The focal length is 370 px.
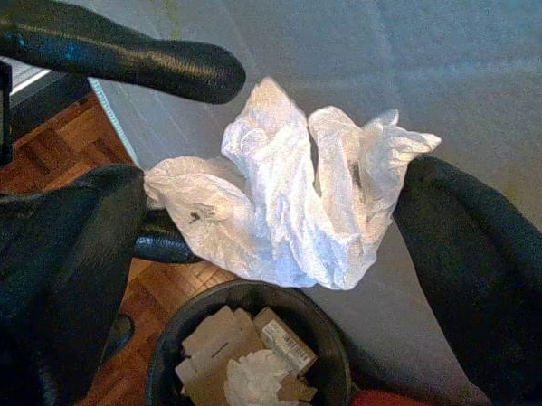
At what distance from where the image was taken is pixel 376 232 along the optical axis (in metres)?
0.098

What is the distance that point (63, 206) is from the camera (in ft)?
0.227

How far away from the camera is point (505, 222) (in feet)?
0.218

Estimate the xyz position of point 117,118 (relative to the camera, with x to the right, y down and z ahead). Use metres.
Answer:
(-0.270, -0.149, 0.634)

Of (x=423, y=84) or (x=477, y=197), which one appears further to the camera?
(x=423, y=84)

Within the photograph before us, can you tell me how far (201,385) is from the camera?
0.563 metres

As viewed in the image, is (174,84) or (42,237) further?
(174,84)

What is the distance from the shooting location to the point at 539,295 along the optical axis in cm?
5.7

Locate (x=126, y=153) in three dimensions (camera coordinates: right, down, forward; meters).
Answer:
(-0.403, -0.139, 1.008)

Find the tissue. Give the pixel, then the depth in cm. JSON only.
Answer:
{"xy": [288, 212], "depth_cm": 9.6}

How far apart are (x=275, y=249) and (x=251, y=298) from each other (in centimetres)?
53.2

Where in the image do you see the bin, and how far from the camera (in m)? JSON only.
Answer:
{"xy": [175, 348], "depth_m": 0.546}

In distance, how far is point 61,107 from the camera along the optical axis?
3.161 ft

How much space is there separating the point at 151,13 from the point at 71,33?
0.596ft

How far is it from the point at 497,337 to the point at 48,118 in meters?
1.140

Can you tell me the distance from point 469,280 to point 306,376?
0.602 meters

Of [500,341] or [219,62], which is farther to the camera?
[219,62]

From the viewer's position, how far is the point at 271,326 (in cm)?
61.7

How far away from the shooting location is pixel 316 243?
0.097 m
